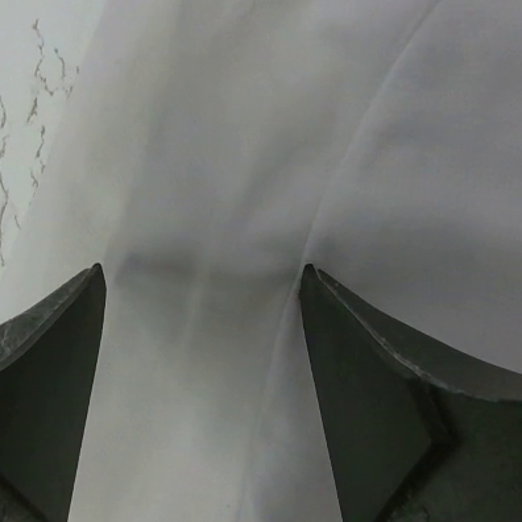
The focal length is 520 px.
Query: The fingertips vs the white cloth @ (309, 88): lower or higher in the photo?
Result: lower
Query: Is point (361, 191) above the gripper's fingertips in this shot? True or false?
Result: true
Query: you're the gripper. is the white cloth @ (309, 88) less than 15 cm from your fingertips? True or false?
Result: true
